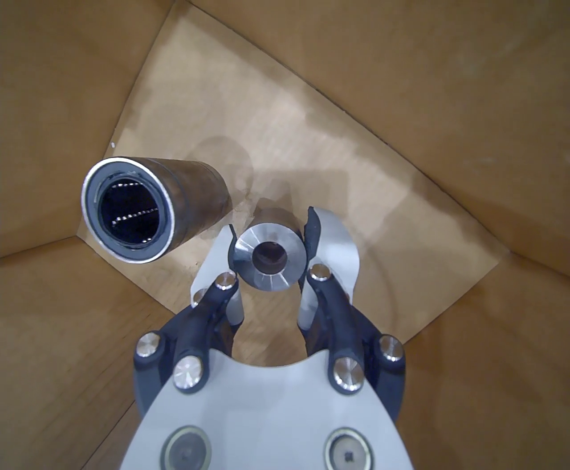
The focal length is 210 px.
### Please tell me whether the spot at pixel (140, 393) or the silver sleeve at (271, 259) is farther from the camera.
silver sleeve at (271, 259)

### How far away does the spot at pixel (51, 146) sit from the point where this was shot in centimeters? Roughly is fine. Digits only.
13

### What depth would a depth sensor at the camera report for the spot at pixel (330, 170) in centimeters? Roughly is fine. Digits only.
14

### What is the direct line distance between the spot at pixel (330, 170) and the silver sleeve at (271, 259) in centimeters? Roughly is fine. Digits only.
7

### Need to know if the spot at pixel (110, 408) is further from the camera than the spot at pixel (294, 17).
yes

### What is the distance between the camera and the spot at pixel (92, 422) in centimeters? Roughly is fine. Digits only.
11

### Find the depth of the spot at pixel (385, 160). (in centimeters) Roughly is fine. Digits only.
13

